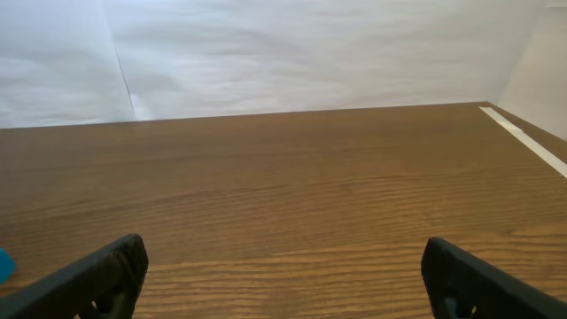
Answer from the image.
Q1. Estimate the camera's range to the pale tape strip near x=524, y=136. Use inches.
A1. Roughly 20.8 in.

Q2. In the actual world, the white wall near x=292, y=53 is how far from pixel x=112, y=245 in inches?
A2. Looks like 21.5 in.

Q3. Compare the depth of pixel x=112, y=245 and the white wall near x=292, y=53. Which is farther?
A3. The white wall near x=292, y=53 sits farther back.

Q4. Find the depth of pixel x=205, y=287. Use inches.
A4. I'd estimate 11.0 in.

